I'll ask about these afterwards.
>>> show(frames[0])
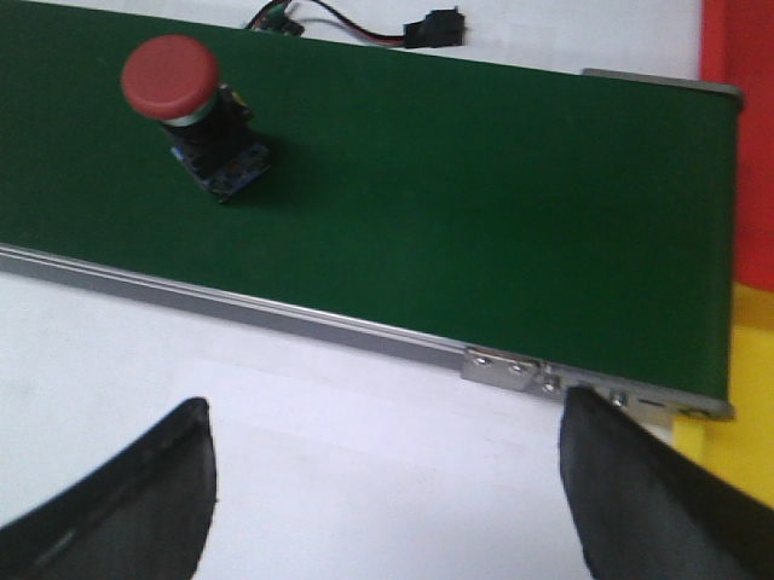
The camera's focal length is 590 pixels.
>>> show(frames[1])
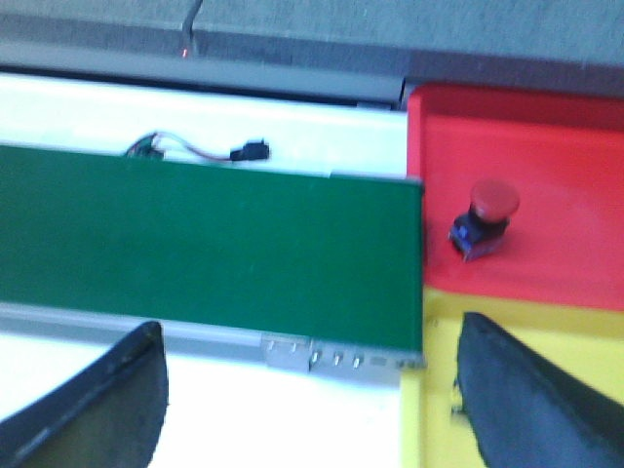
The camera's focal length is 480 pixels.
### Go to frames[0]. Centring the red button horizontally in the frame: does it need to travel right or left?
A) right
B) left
A

